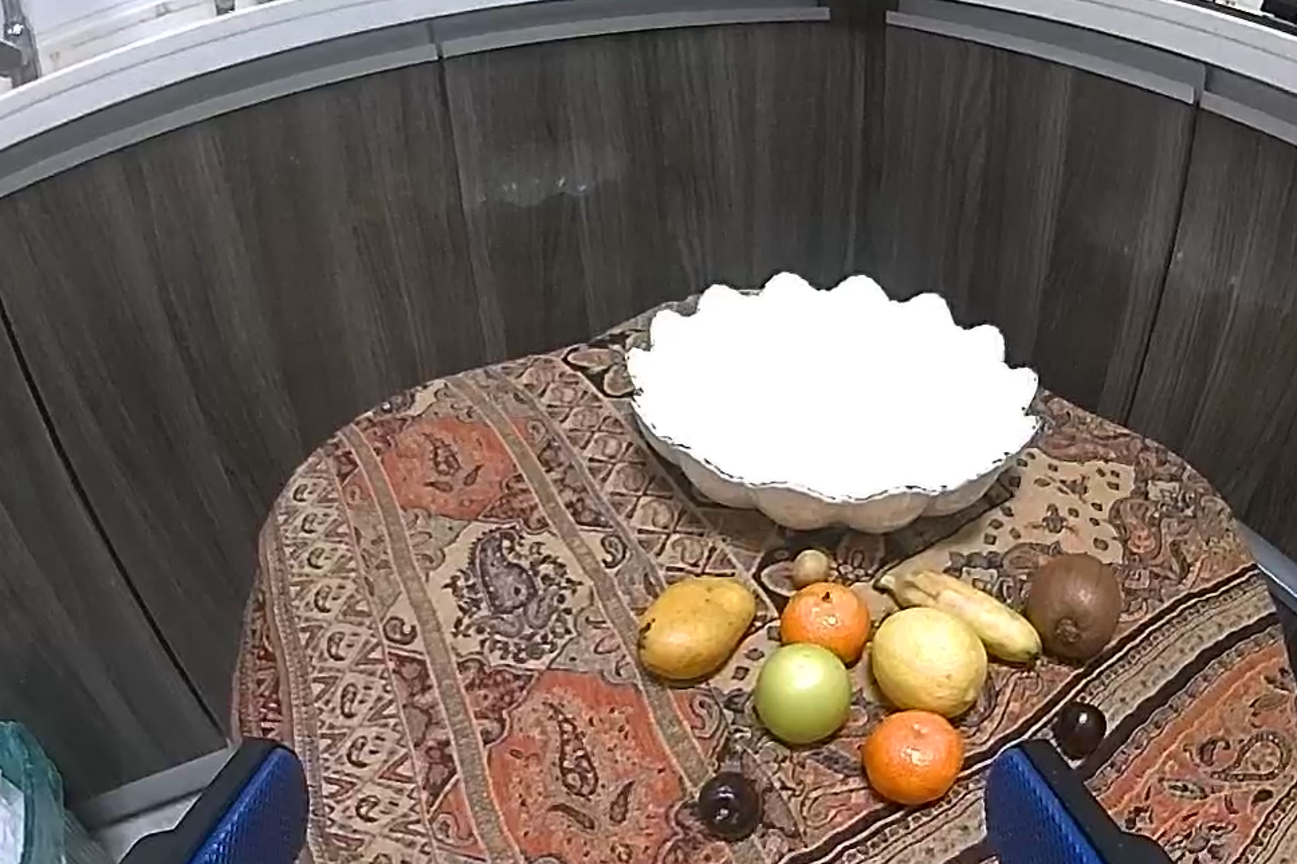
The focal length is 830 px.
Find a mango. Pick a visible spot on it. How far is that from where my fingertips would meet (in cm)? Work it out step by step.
Where the fingertips would meet: pixel (645, 724), depth ≈ 13.1 cm
Mango: pixel (695, 628), depth ≈ 41.5 cm
Forward = object depth - fingertip depth = 41.5 - 13.1 = 28.4 cm
Right of the fingertips ≈ 2.5 cm
Down from the fingertips ≈ 2.5 cm
Total distance = sqrt(forward^2 + right^2 + down^2) = sqrt(28.4^2 + 2.5^2 + 2.5^2) = 28.6 cm
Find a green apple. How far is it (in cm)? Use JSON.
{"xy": [801, 694], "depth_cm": 37.8}
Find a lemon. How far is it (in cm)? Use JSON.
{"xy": [928, 662], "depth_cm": 37.4}
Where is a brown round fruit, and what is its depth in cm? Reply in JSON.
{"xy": [1073, 607], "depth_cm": 39.9}
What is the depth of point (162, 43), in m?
0.441
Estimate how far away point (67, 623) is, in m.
0.662
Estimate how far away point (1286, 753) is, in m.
0.332
